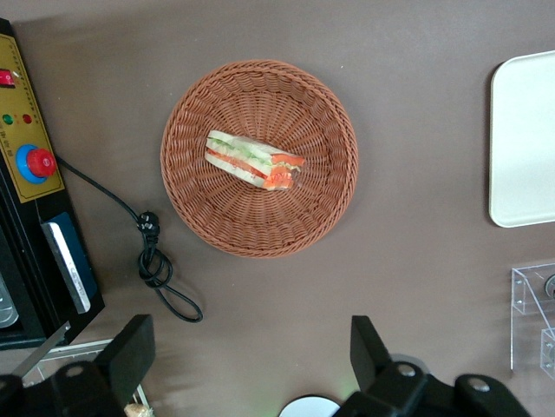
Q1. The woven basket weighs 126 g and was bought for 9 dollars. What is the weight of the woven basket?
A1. 126 g

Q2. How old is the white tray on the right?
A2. I can't tell how old the tray is from a photo.

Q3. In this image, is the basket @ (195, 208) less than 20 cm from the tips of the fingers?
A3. no

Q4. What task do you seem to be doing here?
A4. Probably picking up or placing food

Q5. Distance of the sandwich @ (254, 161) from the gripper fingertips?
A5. Around 30.2 cm, I'd say.

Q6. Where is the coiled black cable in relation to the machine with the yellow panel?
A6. The coiled black cable is next to the machine, on its right side.

